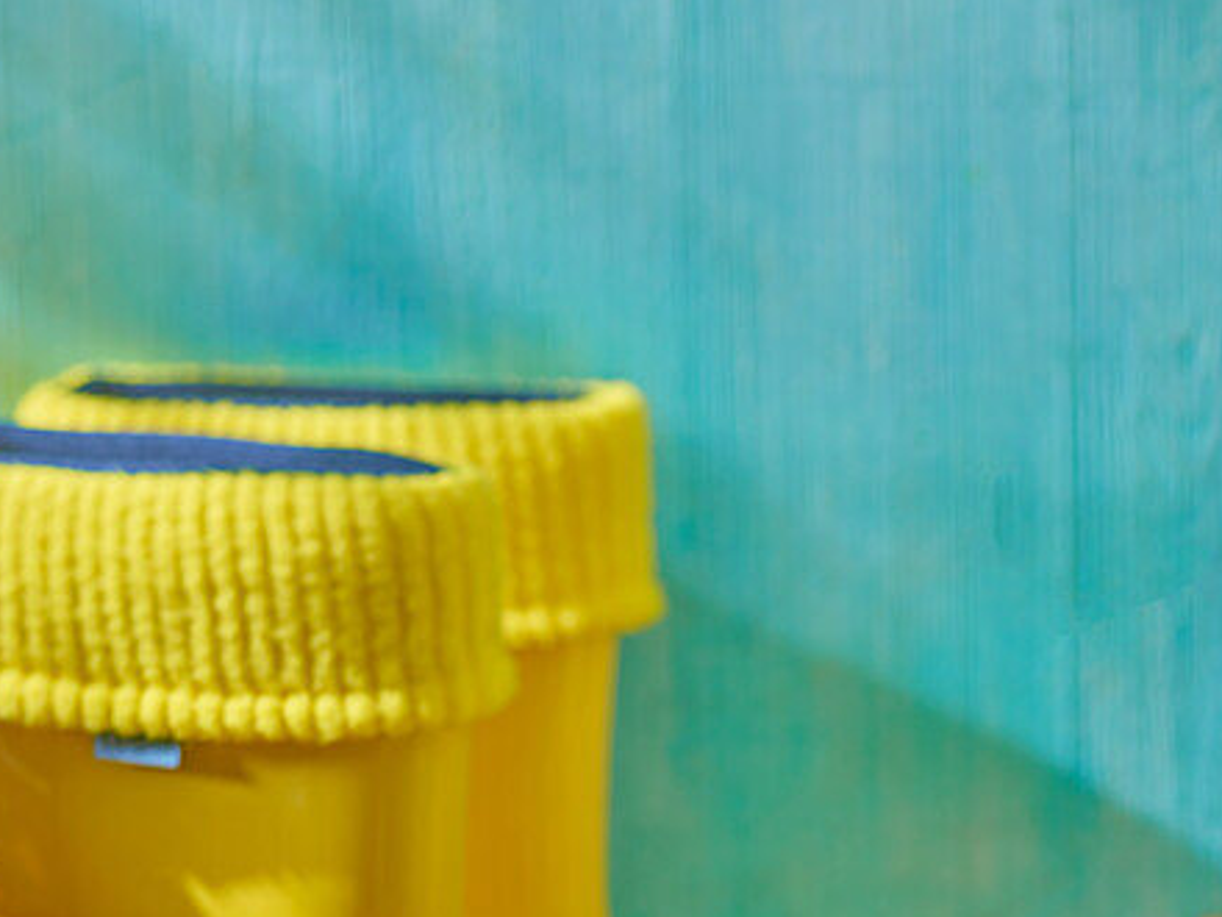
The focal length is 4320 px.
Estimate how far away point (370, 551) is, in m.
0.863
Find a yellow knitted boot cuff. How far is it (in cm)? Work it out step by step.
Position in the image: (448, 426)
Opposite edges: (40, 384), (651, 532)
Apparent span = sqrt((651 - 40)^2 + (532 - 384)^2) = 629 px
True span: about 13.9 cm
Depth = focal length * true span / apparent span = 4320 * 13.9 / 629 = 95.5 cm
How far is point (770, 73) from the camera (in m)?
0.990
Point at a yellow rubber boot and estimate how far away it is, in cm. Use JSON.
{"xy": [562, 857], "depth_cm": 96.2}
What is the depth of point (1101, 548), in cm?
101.2
